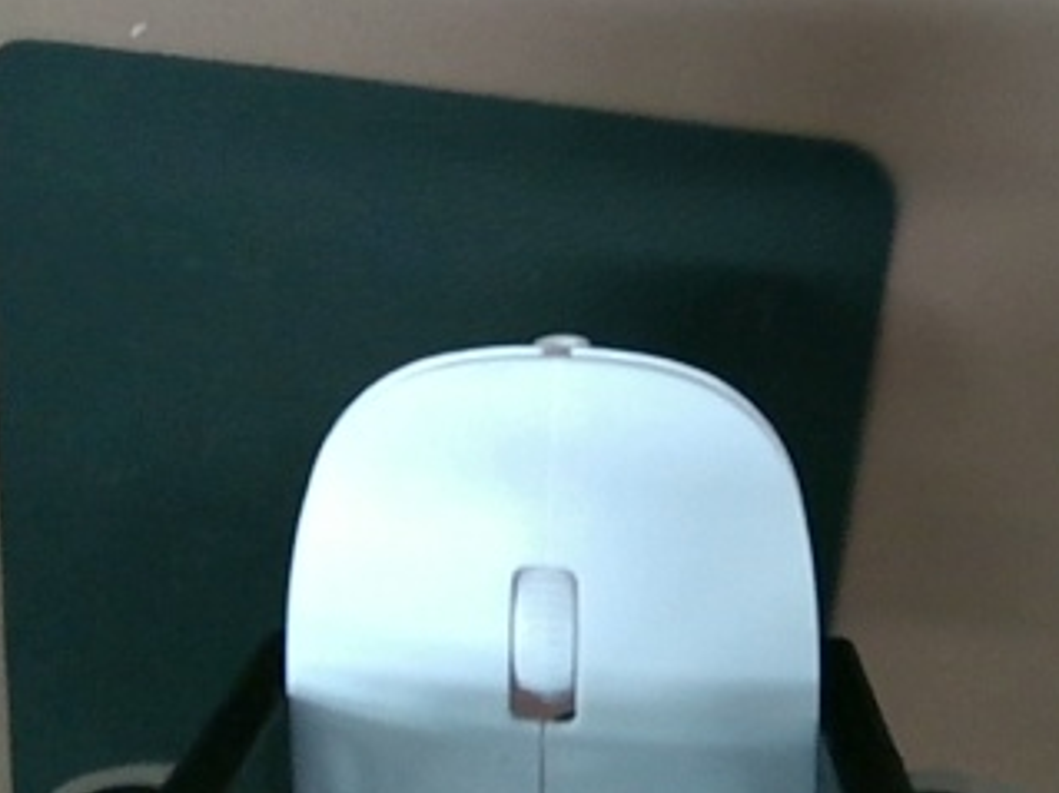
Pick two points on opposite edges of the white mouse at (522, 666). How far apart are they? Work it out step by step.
Real size ≈ 5.7 cm
Opposite edges: (287, 666), (818, 666)
Size in the image = 818 - 287 = 531 px
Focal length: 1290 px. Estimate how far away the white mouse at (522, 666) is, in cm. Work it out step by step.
Depth = focal length · real size / size in the image = 1290 · 5.7 / 531 = 13.8 cm
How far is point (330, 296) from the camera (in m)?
0.229
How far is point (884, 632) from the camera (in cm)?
23.0
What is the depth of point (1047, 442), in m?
0.217
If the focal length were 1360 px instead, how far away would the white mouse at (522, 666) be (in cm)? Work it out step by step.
Depth = focal length · real size / size in the image = 1360 · 5.7 / 531 = 14.6 cm
